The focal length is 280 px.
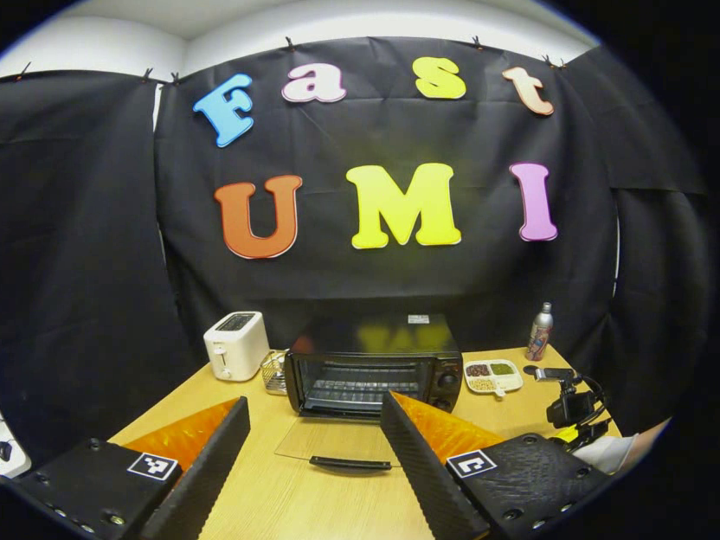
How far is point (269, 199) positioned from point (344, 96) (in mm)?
481

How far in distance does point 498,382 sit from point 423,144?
30.63 inches

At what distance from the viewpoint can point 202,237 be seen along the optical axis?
0.81 m

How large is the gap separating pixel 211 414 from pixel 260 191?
847mm

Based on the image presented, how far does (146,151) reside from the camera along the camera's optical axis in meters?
0.69

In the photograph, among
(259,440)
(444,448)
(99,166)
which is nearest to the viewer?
(444,448)

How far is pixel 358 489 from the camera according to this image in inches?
11.97

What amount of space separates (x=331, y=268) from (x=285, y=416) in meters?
0.50

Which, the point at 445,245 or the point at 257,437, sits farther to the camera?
the point at 445,245

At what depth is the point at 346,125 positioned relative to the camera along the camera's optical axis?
77.9cm

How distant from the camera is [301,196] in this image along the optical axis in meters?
0.82

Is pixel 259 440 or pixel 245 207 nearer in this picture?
pixel 259 440

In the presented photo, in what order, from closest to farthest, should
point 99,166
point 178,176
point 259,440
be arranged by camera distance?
point 259,440
point 99,166
point 178,176

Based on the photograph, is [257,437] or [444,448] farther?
[257,437]

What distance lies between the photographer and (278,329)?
0.86 metres

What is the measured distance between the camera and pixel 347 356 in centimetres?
44.8

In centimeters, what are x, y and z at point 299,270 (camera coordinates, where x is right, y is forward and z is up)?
(-18.6, 84.1, -0.1)

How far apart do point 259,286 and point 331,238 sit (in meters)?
0.29

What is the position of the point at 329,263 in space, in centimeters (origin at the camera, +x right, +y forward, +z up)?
(-9.3, 83.4, 2.3)

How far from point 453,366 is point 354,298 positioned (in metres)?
0.46

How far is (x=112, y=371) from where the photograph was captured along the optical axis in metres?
0.55

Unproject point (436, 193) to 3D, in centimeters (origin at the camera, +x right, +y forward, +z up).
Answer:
(23.7, 78.8, 26.1)

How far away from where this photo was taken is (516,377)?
0.55 metres
